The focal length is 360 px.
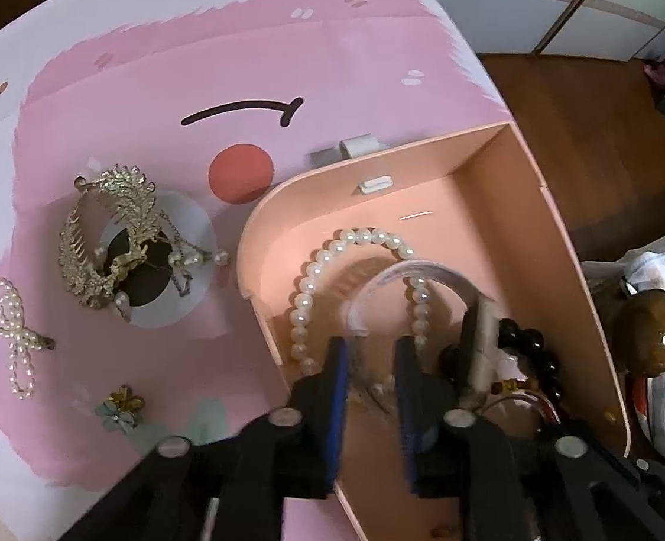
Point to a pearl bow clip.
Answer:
(4,329)

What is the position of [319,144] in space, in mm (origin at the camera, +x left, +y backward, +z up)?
(8, -186, 67)

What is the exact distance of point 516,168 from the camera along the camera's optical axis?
0.486 ft

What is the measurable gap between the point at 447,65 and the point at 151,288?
0.224m

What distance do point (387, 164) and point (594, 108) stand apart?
1507mm

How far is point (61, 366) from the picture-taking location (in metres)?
0.150

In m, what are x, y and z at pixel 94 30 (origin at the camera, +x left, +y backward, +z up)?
(0.193, -0.193, 0.183)

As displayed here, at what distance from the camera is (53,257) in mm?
161

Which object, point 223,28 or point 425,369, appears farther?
point 223,28

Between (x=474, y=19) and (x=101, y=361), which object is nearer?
(x=101, y=361)

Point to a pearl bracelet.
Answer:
(308, 282)

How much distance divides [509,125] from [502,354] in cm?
11.2

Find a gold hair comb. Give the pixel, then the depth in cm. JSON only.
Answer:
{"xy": [113, 229], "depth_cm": 16.7}

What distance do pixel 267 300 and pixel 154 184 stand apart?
0.079 metres

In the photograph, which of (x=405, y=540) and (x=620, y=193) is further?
(x=620, y=193)

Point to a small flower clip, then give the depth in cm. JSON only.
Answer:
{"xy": [122, 406], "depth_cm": 14.8}

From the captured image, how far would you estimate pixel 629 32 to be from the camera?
3.010 feet

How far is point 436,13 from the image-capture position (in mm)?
219

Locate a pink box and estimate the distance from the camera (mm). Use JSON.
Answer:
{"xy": [492, 164], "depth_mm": 163}

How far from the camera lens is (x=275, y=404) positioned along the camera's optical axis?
157 millimetres

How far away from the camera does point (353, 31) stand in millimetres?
207

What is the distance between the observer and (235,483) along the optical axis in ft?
0.193
